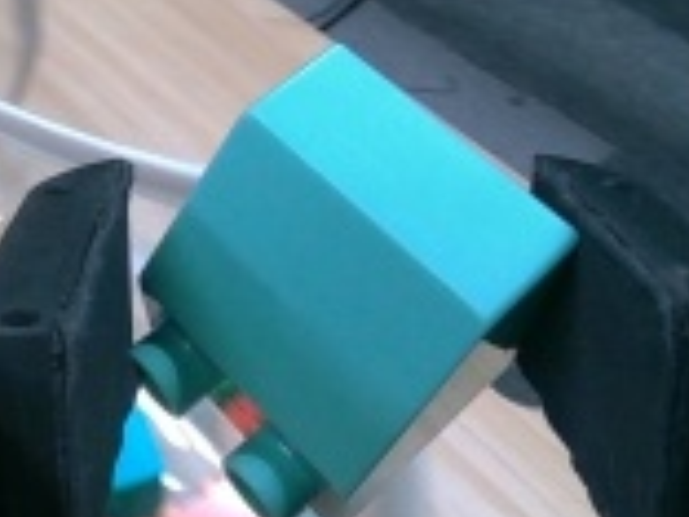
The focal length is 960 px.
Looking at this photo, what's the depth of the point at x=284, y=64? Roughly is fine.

Somewhere near 20 in.

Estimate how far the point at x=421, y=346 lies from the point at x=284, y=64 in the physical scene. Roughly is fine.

They're about 17 in apart.

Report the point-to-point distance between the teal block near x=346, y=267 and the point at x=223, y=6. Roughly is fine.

About 18 in, straight-line.

